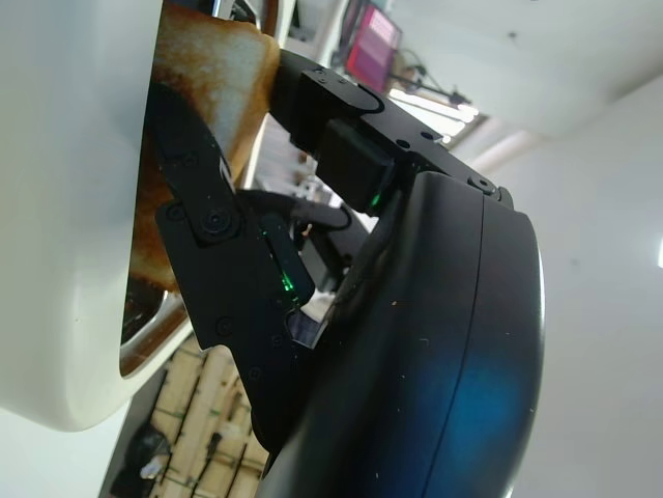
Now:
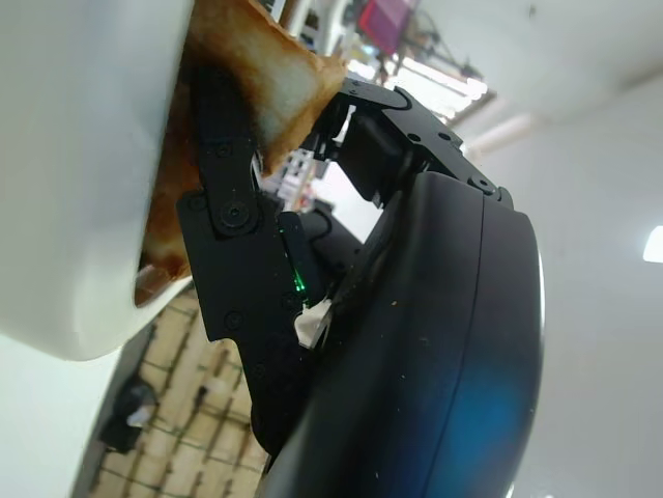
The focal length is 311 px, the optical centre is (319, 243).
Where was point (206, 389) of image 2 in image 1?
[220, 435]
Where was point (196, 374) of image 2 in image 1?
[209, 419]
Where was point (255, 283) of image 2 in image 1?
moved
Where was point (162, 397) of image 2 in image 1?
[174, 446]
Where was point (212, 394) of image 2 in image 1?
[226, 441]
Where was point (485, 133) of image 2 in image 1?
[481, 154]
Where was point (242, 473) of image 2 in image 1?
out of view
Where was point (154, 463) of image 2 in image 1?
out of view
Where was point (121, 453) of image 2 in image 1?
out of view
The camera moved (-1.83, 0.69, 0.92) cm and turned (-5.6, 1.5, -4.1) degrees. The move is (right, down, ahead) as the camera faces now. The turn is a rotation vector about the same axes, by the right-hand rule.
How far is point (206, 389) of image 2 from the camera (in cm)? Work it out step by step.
In image 1: (220, 435)
Lens distortion: small
Without the rotation = (220, 435) rotated by (5.6, -1.5, 4.1) degrees = (204, 389)
Shift in x = 204 - 206 = -2 px, too small to triangulate
Estimated depth ≈ 275.0 cm
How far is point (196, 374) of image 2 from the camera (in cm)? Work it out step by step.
In image 1: (209, 419)
Lens distortion: small
Without the rotation = (209, 419) rotated by (5.6, -1.5, 4.1) degrees = (194, 374)
Shift in x = 194 - 196 = -2 px, too small to triangulate
Estimated depth ≈ 276.6 cm
